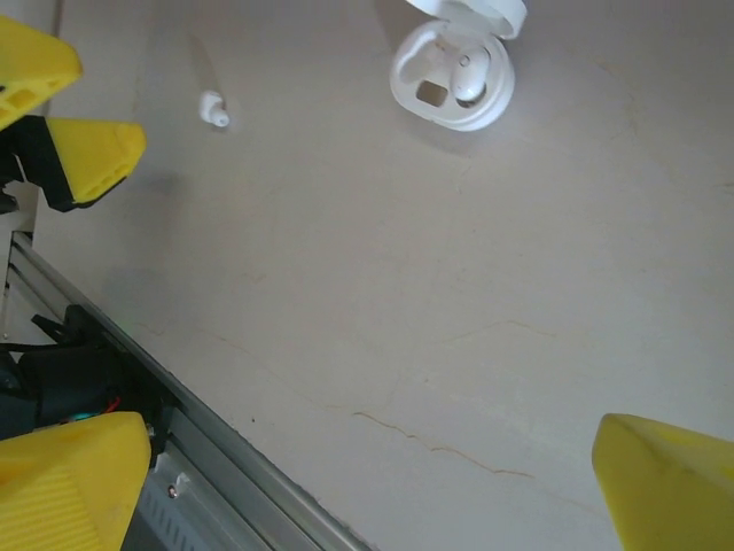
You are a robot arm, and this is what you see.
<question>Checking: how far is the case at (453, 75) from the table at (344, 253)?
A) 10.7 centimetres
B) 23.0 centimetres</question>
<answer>A</answer>
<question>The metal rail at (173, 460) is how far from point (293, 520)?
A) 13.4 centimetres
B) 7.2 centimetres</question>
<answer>A</answer>
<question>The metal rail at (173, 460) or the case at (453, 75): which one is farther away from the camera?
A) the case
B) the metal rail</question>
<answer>B</answer>
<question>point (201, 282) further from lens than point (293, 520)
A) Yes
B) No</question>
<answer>A</answer>
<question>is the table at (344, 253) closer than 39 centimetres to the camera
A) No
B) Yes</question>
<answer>B</answer>
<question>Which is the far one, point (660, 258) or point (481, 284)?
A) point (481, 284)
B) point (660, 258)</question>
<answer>A</answer>
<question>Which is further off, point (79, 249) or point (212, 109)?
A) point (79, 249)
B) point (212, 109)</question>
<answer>A</answer>
